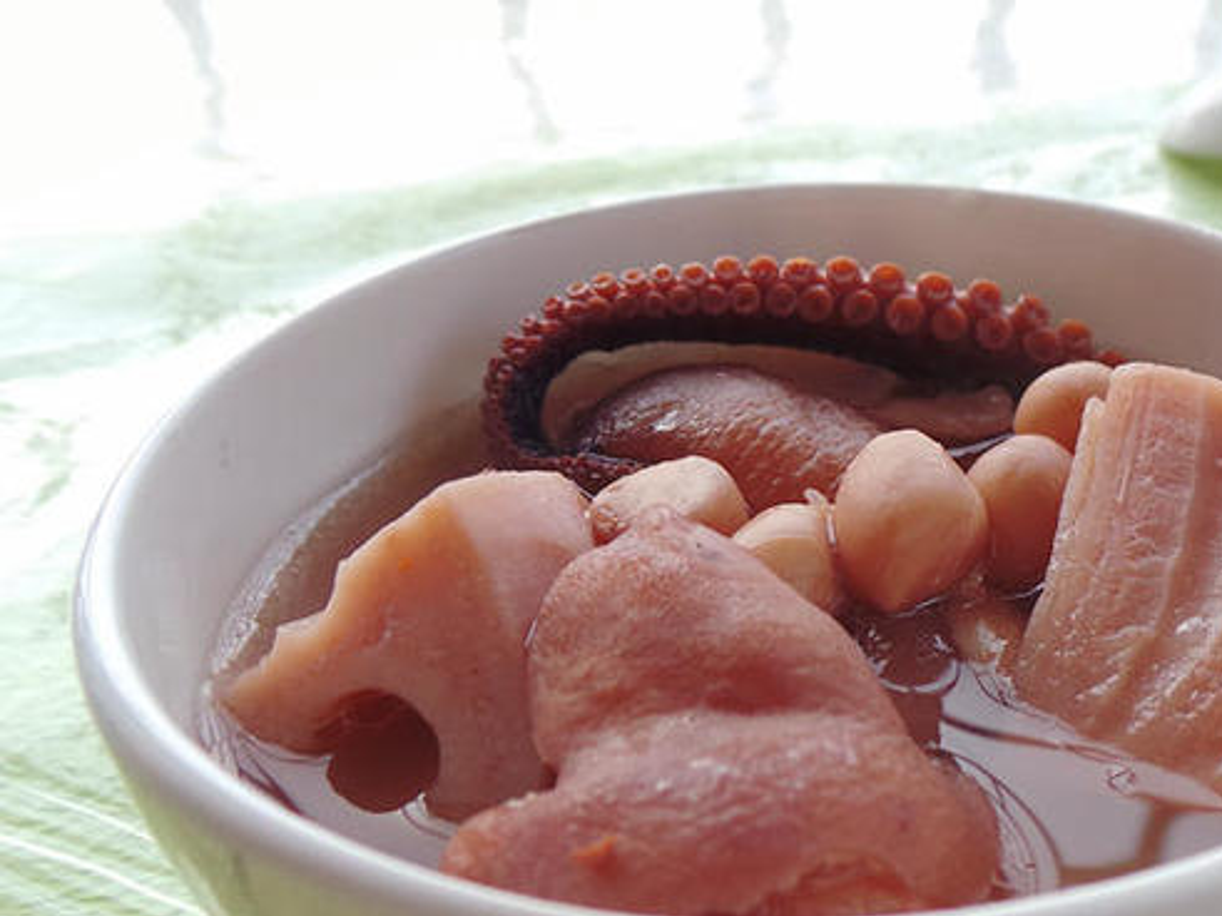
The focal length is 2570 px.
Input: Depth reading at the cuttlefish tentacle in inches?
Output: 10.5 inches
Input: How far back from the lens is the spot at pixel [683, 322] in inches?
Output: 10.5 inches
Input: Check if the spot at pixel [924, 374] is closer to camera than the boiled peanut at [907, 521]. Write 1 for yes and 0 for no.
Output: 0
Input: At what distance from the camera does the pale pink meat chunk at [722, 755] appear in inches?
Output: 7.5 inches
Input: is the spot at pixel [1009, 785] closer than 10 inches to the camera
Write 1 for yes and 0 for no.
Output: 1
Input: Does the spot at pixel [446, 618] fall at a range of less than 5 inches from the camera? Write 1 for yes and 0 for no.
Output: 0
